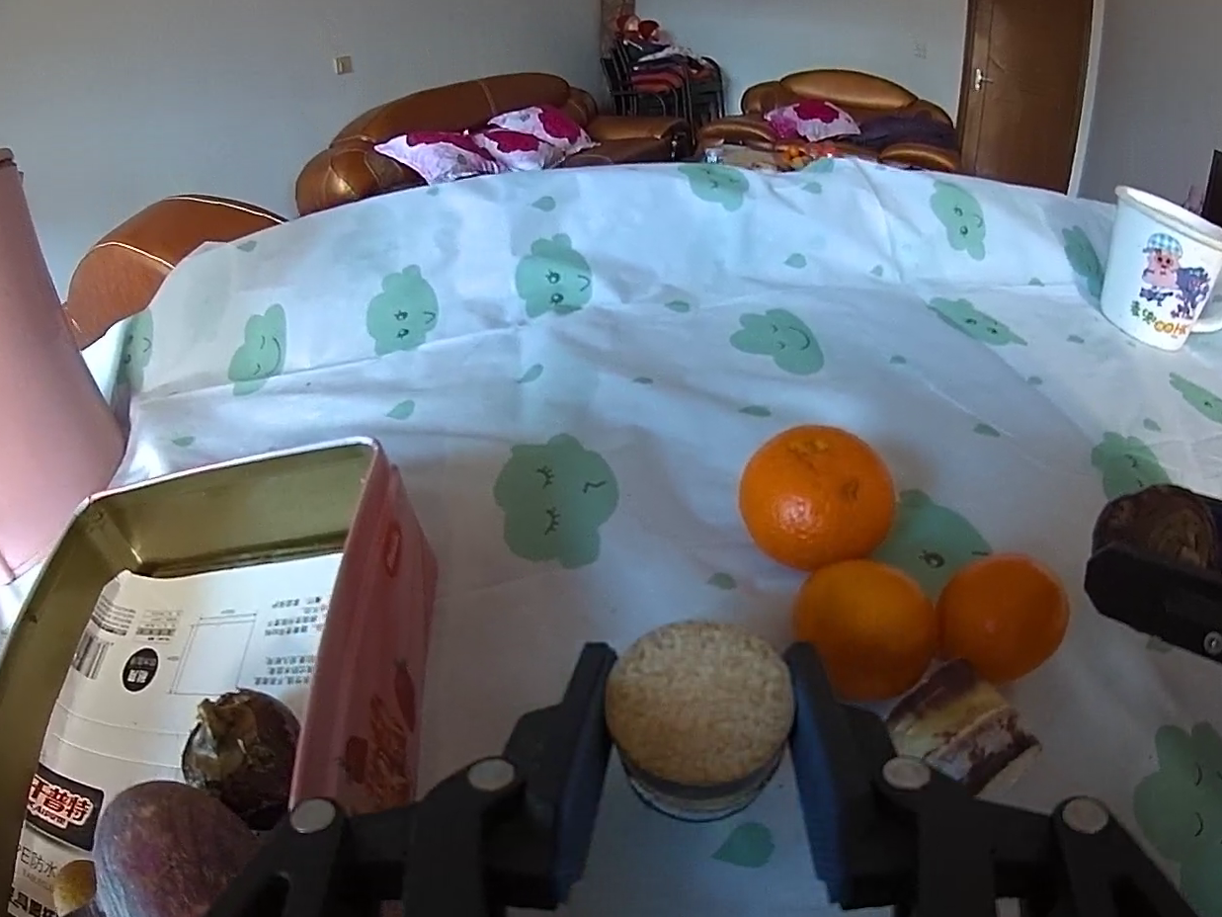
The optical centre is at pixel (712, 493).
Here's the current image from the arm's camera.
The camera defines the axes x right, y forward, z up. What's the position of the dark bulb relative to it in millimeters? (-108, 104, -59)
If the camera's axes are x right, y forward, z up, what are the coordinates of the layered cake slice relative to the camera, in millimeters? (55, 111, -45)
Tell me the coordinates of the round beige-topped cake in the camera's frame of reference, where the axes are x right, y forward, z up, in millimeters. (0, 100, -33)
